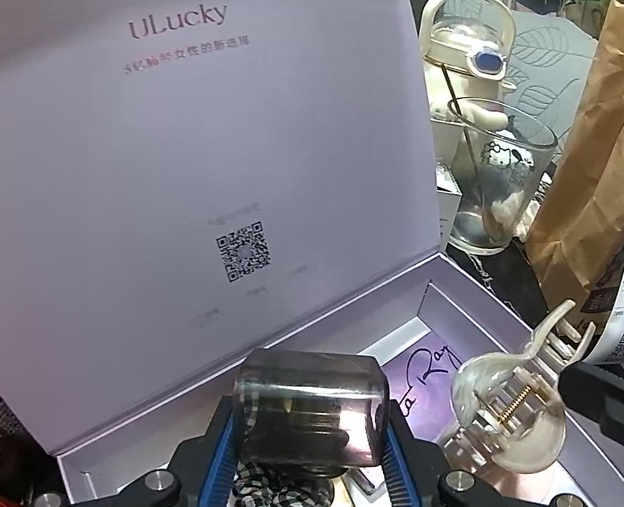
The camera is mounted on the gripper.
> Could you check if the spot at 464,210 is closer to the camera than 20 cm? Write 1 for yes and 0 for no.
0
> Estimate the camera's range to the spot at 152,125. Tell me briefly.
The spot at 152,125 sits about 11.1 cm away.
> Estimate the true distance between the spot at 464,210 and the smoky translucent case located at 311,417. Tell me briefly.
Straight line: 24.0 cm.
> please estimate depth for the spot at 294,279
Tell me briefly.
Close to 15.8 cm.
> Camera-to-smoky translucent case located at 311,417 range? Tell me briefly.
It's roughly 9.0 cm from the lens.
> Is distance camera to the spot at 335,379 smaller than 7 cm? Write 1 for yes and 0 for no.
0
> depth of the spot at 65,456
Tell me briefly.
11.5 cm or so.
